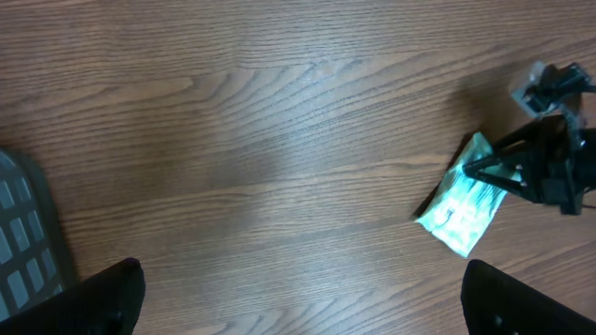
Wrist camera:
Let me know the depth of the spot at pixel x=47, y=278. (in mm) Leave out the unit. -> 266
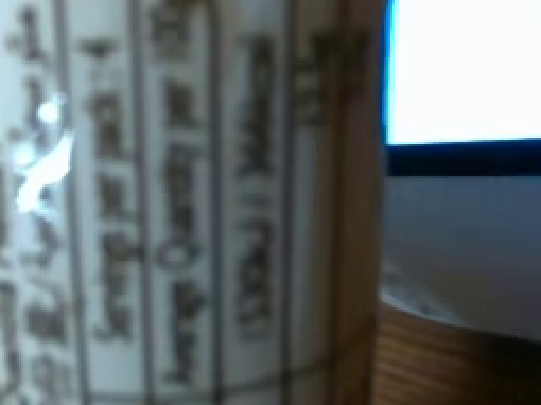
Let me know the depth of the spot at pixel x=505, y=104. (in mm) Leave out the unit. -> 121
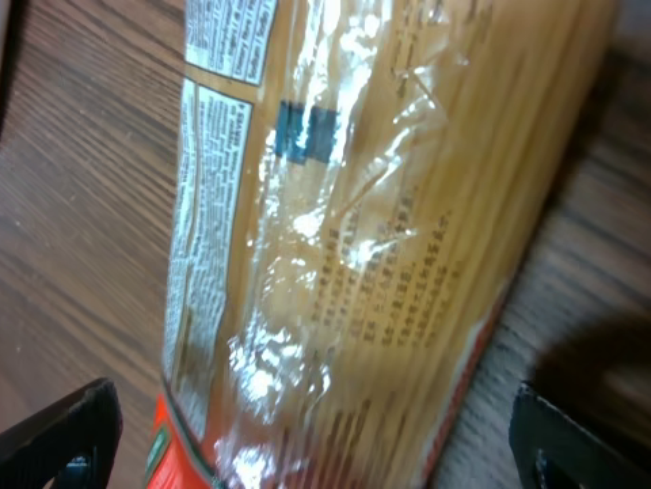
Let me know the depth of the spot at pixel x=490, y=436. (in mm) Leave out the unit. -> 105
